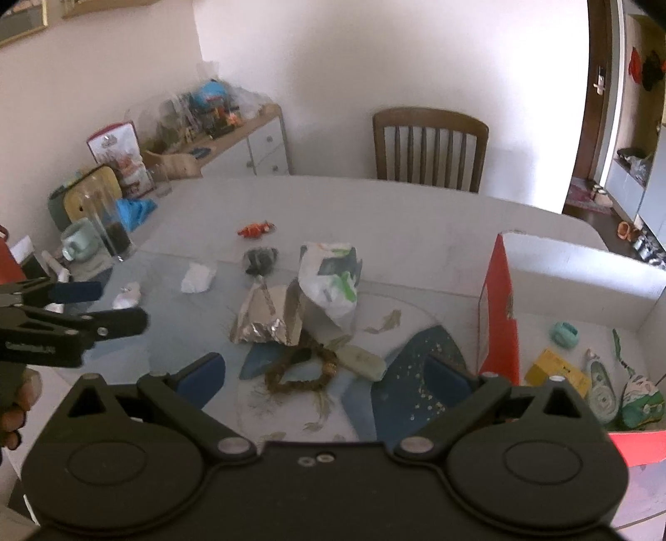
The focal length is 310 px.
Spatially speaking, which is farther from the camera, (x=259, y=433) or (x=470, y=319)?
(x=470, y=319)

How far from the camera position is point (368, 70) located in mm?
970

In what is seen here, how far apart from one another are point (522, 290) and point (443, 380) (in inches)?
10.96

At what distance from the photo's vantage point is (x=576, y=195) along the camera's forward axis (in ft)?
6.240

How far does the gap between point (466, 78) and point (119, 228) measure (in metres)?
1.185

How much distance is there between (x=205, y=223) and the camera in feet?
1.868

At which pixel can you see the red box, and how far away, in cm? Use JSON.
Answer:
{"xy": [500, 299], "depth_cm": 25.3}

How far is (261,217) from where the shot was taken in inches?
21.88

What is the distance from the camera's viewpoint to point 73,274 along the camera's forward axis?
516 millimetres

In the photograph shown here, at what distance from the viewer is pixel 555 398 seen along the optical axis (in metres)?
0.070

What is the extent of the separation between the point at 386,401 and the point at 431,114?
3.544 feet

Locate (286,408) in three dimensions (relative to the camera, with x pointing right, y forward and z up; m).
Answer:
(-0.038, 0.288, -0.123)

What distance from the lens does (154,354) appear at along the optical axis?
34.9 centimetres

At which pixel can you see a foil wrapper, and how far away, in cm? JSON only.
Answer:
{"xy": [267, 320], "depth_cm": 32.6}

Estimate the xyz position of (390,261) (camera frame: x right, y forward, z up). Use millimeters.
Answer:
(92, 431, 32)

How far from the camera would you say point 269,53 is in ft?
3.260

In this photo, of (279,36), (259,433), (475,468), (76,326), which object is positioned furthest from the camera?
(279,36)

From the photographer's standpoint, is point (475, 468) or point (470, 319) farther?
point (470, 319)

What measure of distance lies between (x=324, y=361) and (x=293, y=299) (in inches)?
3.04
